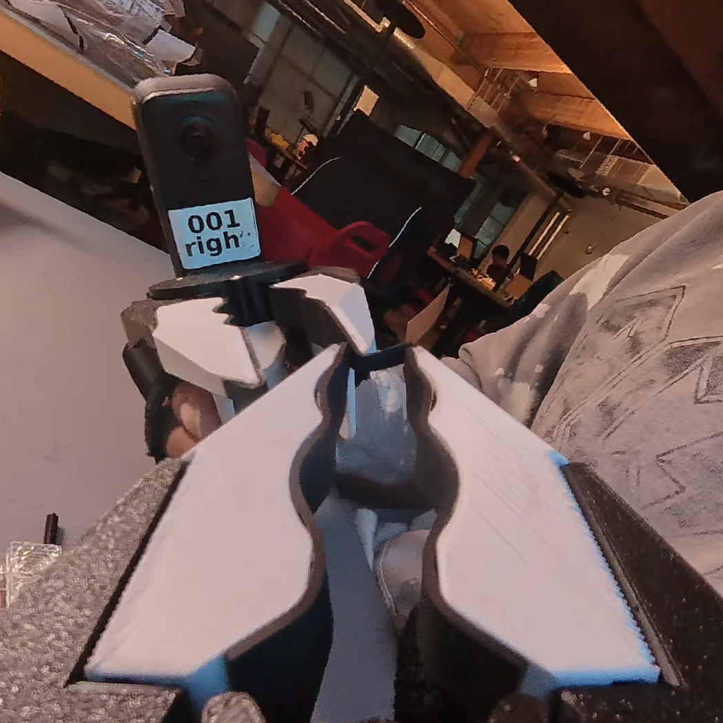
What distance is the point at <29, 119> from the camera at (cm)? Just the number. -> 61.9
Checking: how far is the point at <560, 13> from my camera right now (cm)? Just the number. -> 407.7
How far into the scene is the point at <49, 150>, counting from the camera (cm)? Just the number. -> 65.5
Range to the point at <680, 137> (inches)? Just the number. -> 178.2
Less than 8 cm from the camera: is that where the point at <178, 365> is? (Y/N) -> N
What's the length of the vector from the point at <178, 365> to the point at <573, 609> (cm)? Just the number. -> 14.4
